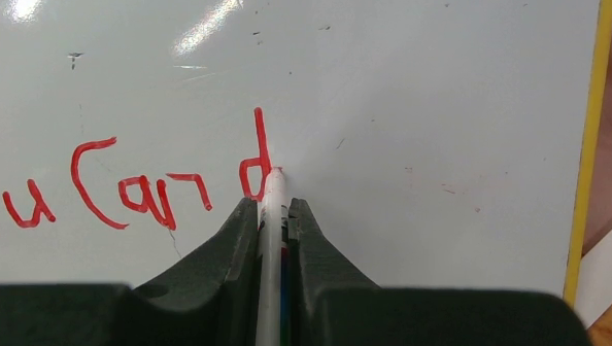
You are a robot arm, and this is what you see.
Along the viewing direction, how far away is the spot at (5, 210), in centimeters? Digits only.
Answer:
19.2
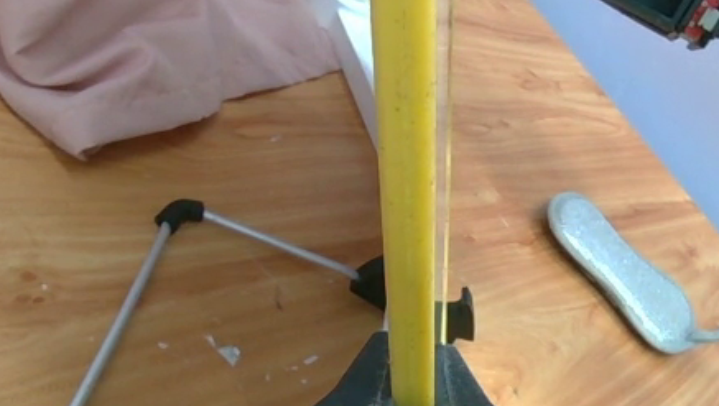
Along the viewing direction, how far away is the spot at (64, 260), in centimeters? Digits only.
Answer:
30.5
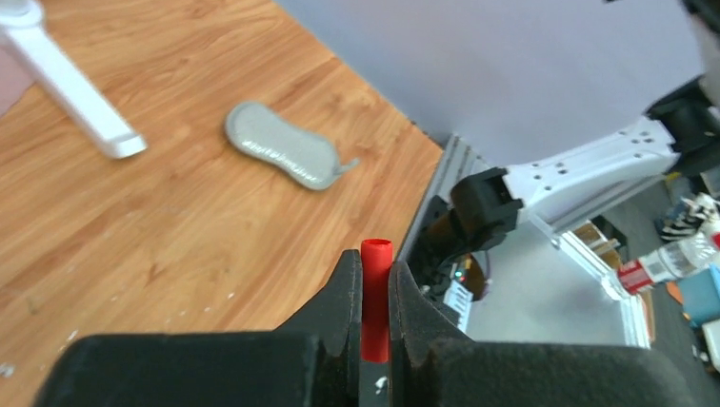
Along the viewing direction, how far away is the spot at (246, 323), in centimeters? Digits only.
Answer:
39.3
